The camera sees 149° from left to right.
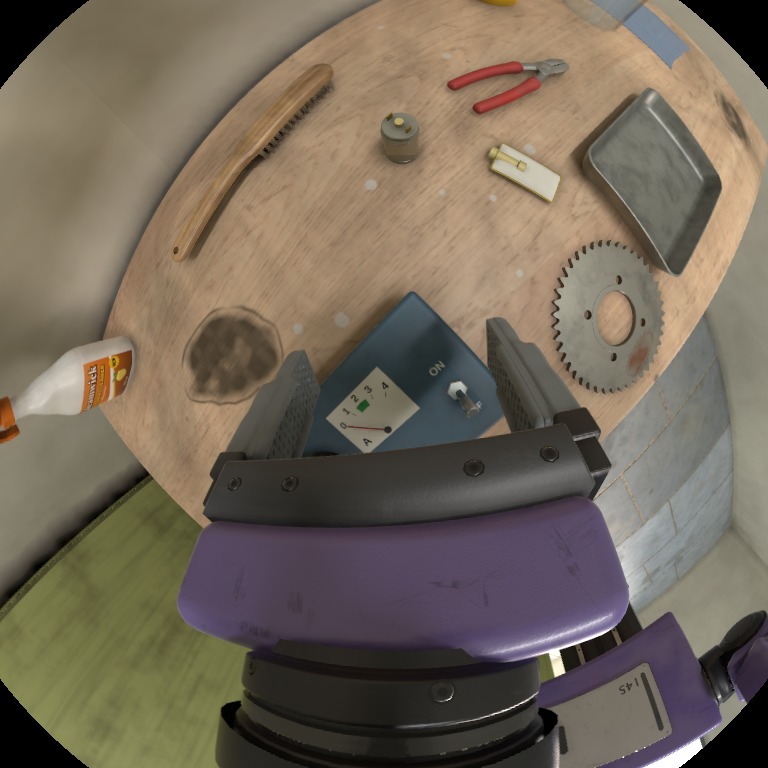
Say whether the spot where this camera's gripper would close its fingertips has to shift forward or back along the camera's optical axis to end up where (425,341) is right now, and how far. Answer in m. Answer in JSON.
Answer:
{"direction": "forward", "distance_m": 0.052}

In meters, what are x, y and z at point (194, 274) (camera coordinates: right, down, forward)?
(-0.222, -0.128, 0.276)

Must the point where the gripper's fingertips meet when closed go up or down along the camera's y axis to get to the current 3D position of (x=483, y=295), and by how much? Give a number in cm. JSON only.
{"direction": "up", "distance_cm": 6.9}

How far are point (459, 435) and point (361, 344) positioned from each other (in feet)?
0.339

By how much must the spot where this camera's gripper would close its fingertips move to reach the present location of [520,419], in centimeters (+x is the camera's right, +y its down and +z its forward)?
(4.4, 2.8, -5.2)

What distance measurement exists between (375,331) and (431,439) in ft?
0.309

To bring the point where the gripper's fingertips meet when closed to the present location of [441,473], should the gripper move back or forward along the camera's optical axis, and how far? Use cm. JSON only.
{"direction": "back", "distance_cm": 9.3}

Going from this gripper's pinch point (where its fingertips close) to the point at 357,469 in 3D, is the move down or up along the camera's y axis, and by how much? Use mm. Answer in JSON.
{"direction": "down", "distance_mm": 35}

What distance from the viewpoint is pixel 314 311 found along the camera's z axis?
0.276m

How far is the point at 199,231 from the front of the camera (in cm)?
23.1

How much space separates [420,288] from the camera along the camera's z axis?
260 mm

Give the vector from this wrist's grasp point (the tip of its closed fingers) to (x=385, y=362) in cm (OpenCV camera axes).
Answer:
(-0.6, -0.1, 5.9)

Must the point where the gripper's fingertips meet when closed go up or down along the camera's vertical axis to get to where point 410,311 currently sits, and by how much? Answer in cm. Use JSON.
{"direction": "up", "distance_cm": 3.6}

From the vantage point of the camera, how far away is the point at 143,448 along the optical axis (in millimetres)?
365

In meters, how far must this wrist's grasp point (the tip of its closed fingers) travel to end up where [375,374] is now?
0.064

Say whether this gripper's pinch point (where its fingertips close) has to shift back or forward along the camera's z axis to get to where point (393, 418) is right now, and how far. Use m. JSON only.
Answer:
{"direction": "forward", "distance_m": 0.071}

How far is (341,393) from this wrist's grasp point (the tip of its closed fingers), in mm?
83

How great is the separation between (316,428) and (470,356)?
0.439ft

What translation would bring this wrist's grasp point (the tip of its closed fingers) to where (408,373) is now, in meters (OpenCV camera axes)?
(0.011, 0.007, 0.060)

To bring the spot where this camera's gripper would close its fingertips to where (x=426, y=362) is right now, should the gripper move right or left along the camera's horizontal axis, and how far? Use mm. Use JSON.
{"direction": "right", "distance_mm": 24}
